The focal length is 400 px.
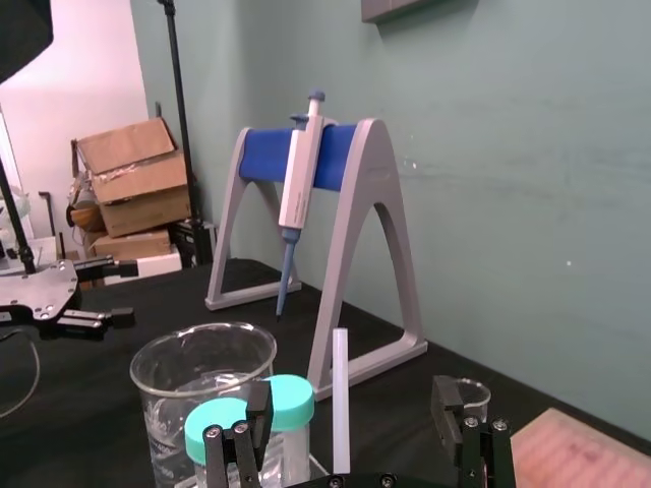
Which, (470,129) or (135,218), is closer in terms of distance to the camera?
(470,129)

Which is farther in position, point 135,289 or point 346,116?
point 346,116

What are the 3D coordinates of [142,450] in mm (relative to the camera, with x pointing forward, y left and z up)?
(346, 163, -175)

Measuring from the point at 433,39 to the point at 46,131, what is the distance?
236.5 centimetres

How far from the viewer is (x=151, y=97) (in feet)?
7.871

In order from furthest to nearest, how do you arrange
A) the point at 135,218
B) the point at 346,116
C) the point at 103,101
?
the point at 103,101 > the point at 135,218 > the point at 346,116

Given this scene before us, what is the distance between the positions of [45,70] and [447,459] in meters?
2.752

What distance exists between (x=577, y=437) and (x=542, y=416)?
2.5cm

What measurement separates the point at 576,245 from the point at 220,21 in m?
1.378

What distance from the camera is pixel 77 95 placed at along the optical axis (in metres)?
2.296

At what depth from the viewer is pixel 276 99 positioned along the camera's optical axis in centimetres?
121.4

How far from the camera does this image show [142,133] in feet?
5.737

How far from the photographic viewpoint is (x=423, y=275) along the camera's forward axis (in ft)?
2.833

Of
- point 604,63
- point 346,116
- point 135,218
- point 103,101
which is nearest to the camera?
point 604,63

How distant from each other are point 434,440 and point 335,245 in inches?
7.78

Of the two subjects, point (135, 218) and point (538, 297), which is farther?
point (135, 218)

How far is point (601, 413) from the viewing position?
62.3 cm

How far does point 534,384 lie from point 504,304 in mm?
150

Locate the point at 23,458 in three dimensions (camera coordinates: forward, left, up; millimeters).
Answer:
(345, 265, -180)

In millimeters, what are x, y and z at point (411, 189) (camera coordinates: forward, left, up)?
(843, -172, 128)

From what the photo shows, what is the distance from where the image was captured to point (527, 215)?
0.656 metres

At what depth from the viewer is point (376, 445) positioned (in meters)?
0.346

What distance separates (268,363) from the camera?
257 mm
